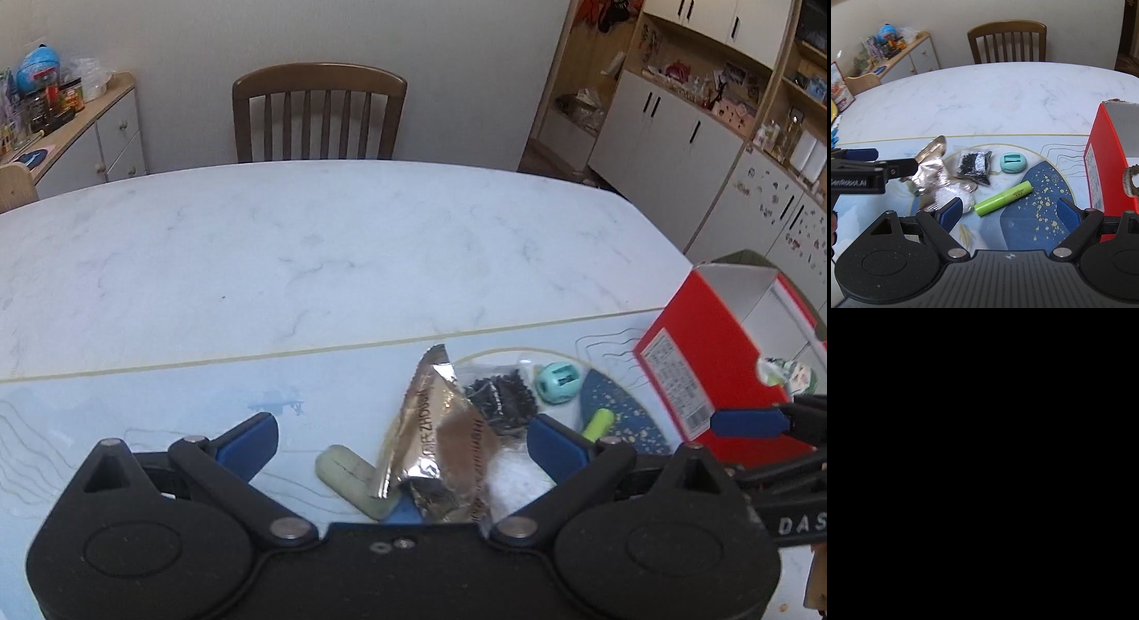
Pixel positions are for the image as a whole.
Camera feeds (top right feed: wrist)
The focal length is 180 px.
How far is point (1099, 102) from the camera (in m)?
0.346
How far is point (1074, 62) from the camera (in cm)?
105.5
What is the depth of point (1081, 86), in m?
0.384
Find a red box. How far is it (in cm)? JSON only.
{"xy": [1105, 162], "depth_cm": 17.9}
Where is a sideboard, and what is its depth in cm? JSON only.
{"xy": [899, 53], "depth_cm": 72.9}
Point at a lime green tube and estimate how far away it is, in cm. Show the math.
Pixel: (1003, 197)
Opposite edges: (974, 212), (1031, 185)
Size in pixels = √((1031 − 974)² + (212 − 185)²) = 63 px
Real size ≈ 8.2 cm
Depth = focal length × real size ÷ size in pixels = 180 × 8.2 ÷ 63 = 23.4 cm
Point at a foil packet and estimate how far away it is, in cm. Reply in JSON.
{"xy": [932, 160], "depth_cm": 23.4}
